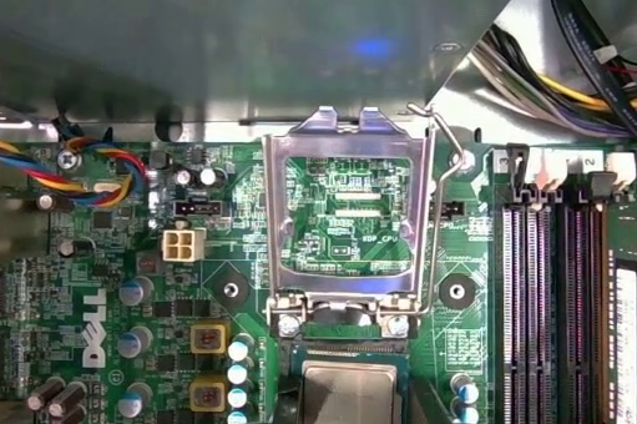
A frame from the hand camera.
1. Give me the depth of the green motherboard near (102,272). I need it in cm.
The camera is 16.5 cm from the green motherboard near (102,272).
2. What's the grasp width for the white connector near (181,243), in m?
0.014 m wide.
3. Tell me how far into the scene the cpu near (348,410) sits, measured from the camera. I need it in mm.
That's 155 mm.
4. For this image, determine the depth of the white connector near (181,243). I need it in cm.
Close to 15.4 cm.
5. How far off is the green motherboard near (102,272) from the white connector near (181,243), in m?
Around 0.033 m, point to point.
